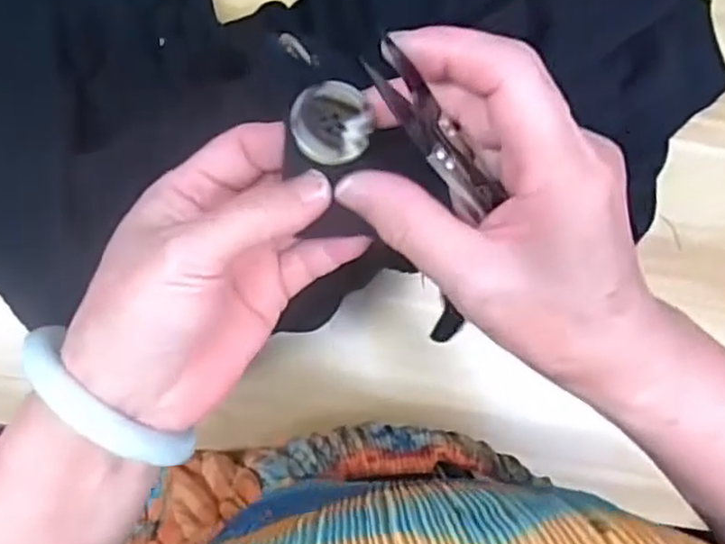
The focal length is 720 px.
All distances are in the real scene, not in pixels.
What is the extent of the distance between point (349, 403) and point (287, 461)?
18.9 cm

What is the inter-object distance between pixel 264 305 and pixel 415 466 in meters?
0.180

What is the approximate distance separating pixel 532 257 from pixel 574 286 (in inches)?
0.61

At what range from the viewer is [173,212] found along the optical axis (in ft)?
0.803

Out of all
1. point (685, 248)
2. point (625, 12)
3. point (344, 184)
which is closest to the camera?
point (344, 184)

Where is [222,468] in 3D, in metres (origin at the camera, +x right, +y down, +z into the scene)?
(-0.089, 0.125, 0.454)

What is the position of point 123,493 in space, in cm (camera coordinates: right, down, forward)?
(-8.2, 7.6, 24.4)

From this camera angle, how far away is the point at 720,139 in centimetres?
63.7

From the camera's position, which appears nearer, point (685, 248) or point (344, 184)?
point (344, 184)

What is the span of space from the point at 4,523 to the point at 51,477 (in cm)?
2.2

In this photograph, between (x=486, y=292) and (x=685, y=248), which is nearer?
(x=486, y=292)

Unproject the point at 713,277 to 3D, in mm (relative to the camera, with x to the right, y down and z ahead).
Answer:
(288, 5, 625)

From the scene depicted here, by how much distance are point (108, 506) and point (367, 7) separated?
366 mm

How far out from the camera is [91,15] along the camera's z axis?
1.524 ft

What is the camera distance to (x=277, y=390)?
581mm

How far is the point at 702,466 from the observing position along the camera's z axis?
0.252 meters

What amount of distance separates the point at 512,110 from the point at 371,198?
0.053 meters

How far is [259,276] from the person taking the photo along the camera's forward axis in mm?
266

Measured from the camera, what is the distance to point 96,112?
46.1 cm

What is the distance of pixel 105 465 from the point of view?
0.237 m

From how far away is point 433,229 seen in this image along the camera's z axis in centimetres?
23.1

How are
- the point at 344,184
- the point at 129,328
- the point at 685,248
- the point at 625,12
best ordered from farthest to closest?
the point at 685,248 → the point at 625,12 → the point at 344,184 → the point at 129,328
